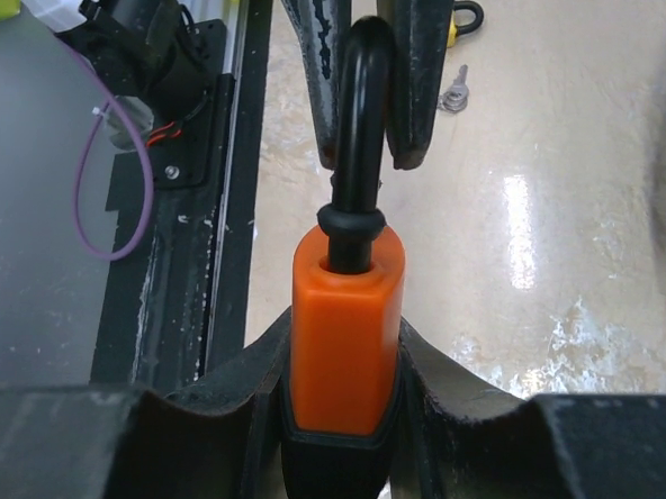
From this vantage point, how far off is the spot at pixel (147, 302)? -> 41.8 centimeters.
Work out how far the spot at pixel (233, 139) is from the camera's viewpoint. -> 45.6 centimeters.
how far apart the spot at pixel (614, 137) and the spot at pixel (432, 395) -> 35.5 centimeters.
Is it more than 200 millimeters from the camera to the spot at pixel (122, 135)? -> Yes.
